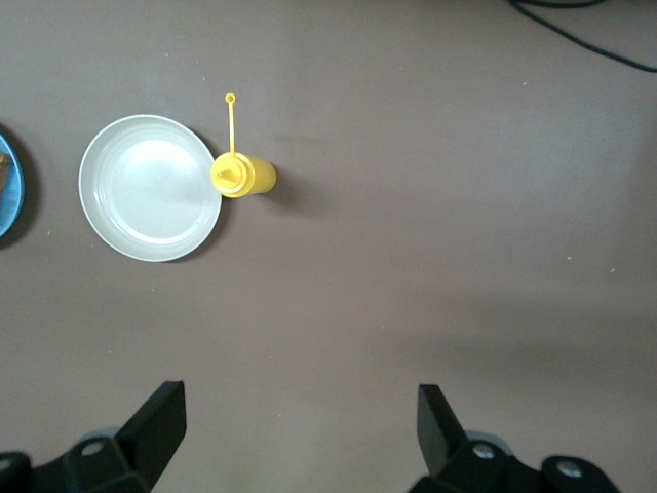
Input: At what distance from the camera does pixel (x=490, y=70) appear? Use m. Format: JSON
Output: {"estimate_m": 0.520}
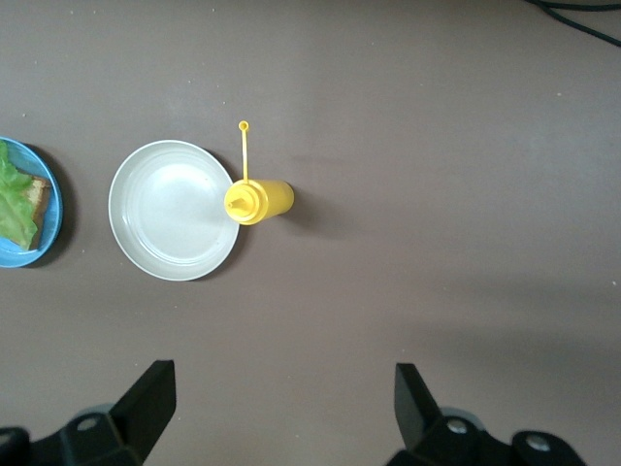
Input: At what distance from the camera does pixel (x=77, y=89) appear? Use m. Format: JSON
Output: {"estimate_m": 0.548}
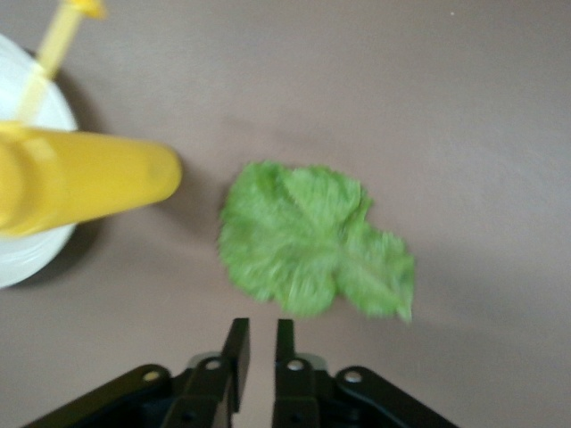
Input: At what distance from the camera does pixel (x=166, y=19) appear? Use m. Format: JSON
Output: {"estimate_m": 0.258}
